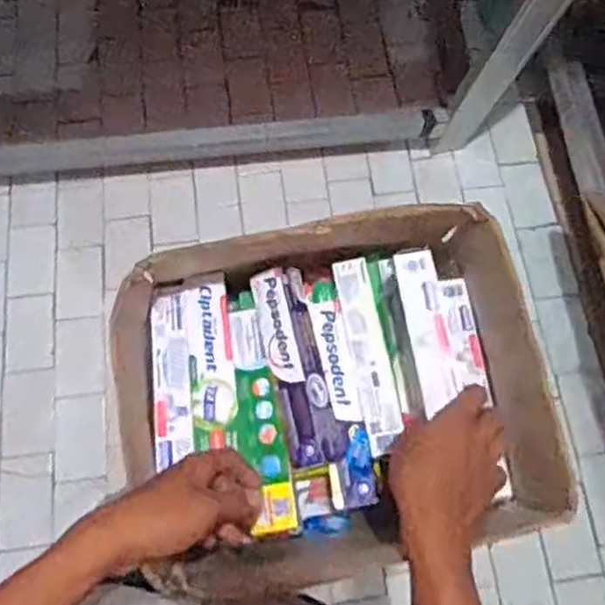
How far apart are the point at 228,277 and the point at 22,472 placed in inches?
30.36

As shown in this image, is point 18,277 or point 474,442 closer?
point 474,442

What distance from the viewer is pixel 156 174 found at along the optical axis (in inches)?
56.74

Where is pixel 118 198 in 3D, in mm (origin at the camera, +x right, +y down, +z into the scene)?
(-399, -229, 1426)

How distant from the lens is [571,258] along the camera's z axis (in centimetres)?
144.1

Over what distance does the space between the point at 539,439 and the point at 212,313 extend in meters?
0.338

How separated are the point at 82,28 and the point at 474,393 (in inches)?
49.24

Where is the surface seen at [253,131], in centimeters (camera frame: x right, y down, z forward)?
(-11.2, -38.8, 146.8)

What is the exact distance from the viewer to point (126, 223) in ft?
4.666

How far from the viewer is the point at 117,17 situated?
1433 millimetres

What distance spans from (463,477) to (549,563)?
2.958 feet

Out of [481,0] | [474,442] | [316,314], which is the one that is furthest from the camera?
[481,0]

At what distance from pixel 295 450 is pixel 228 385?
0.092 metres

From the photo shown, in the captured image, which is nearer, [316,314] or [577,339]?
[316,314]

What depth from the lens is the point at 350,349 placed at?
0.757 meters

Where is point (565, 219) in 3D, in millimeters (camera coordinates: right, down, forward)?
(551, -185, 1438)

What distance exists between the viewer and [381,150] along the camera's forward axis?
4.848 feet

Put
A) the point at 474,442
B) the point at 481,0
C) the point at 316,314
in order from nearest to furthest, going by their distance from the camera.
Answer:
the point at 474,442
the point at 316,314
the point at 481,0

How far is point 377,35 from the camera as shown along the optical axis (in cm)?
146.3

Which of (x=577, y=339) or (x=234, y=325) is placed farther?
(x=577, y=339)

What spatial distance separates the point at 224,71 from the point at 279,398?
0.980m

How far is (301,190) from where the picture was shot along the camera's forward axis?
1.485m

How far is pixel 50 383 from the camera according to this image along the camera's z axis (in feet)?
4.404
